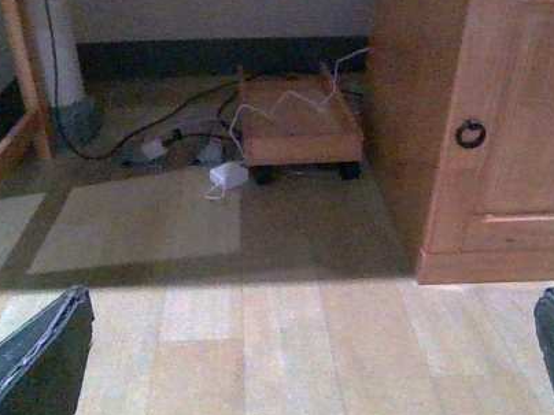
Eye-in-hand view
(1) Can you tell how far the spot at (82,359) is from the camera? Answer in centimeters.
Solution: Approx. 9.7 centimeters
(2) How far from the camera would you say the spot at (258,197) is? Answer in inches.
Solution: Approx. 45.1 inches
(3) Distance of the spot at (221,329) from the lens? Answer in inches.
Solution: Approx. 33.2 inches
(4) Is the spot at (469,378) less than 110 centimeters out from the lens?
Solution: Yes
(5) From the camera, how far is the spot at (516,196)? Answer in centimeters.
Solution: Approx. 84.4 centimeters
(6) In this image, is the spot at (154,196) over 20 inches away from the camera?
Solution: Yes
